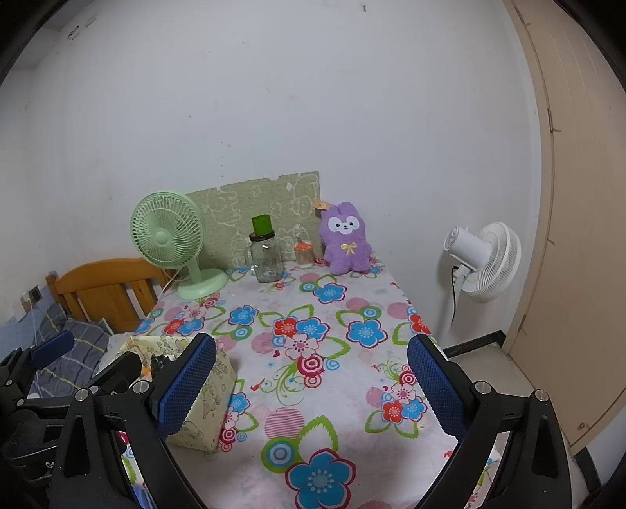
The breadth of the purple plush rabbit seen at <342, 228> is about 118mm.
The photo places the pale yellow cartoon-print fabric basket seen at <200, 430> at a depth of 222mm.
